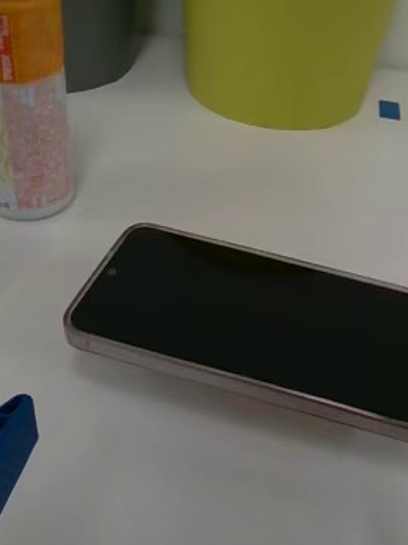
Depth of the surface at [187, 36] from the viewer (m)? Around 0.497 m.
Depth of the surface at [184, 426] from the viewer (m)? Around 0.272 m.
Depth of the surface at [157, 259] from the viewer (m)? Around 0.295 m.
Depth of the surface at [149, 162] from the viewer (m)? Around 0.434 m.
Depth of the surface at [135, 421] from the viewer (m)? Around 0.272 m.
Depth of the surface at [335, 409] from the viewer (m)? Around 0.237 m.
